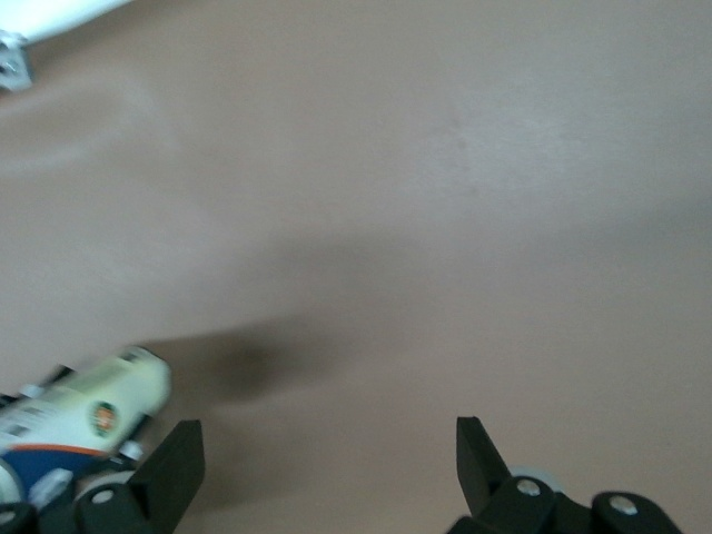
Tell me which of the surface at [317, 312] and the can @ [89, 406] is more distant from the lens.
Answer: the surface at [317, 312]
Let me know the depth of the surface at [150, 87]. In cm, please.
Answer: 43.5 centimetres
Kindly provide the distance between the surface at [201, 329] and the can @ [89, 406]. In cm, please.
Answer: 13.7 centimetres
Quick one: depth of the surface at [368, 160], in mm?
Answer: 432 millimetres
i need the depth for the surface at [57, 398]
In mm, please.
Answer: 345 millimetres
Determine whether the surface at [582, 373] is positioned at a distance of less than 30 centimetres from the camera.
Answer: no
